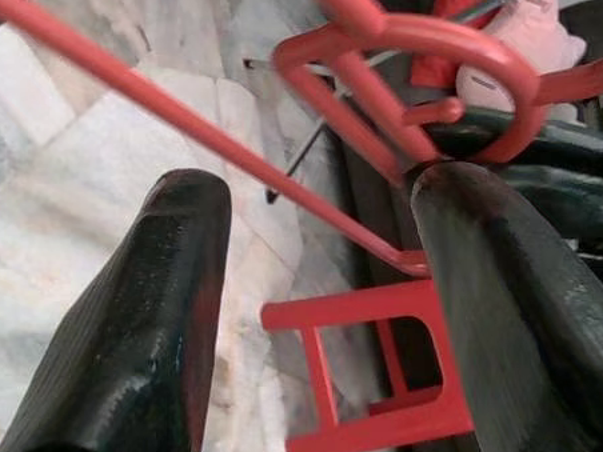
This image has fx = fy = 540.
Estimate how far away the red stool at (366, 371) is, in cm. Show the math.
Physical span ≈ 29.3 cm
Endpoints: (351, 292), (381, 448)
Span in pixels = √((381 − 351)² + (448 − 292)²) = 159 px
Depth = focal length × physical span ÷ span in pixels = 540 × 29.3 ÷ 159 = 99.5 cm
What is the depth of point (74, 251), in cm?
89.3
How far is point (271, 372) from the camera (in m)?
1.145
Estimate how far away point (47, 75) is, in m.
0.970
